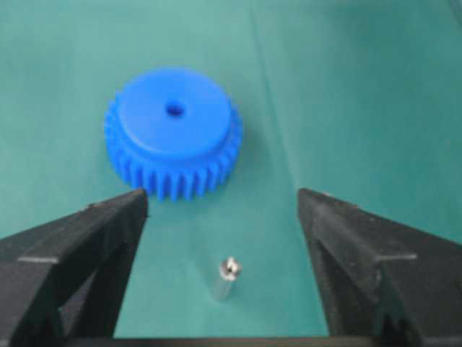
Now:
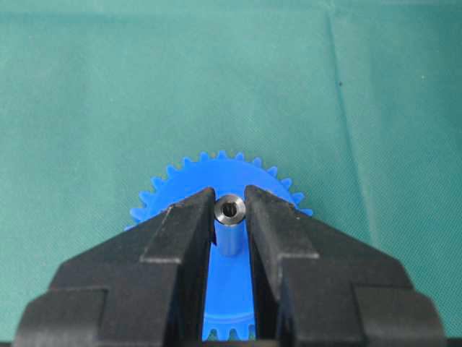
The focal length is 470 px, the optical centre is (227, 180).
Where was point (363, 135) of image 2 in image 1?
[278, 84]
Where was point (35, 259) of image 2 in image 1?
[52, 145]
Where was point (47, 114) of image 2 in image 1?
[65, 65]
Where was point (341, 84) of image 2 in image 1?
[263, 56]
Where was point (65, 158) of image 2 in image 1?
[76, 90]
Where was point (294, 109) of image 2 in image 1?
[232, 68]
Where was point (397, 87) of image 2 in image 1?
[300, 59]
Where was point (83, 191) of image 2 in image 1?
[88, 108]
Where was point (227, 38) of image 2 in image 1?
[188, 29]
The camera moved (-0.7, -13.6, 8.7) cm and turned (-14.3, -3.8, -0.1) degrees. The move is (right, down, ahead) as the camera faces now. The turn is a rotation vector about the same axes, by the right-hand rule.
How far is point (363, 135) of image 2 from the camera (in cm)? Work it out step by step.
Match in image 1: (278, 84)
Lens distortion: small
Without the rotation = (278, 84) rotated by (14.3, 3.8, 0.1) degrees = (316, -49)
Parallax in y = -49 - 135 = -184 px
Pixels from centre = -49 - 180 = -229 px
Depth = (focal length * move down - pixels from centre * move ahead) / parallax = (470 * (-13.6) - (-229) * 8.7) / (-184) = (-6392 - (-1992.3)) / (-184) = -4399.7 / (-184) = 23.9 cm
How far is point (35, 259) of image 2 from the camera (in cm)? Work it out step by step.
Match in image 1: (52, 145)
Lens distortion: small
Without the rotation = (52, 145) rotated by (14.3, 3.8, 0.1) degrees = (79, 24)
Parallax in y = 24 - 259 = -235 px
Pixels from centre = 24 - 180 = -156 px
Depth = (focal length * move down - pixels from centre * move ahead) / parallax = (470 * (-13.6) - (-156) * 8.7) / (-235) = (-6392 - (-1357.2)) / (-235) = -5034.8 / (-235) = 21.4 cm
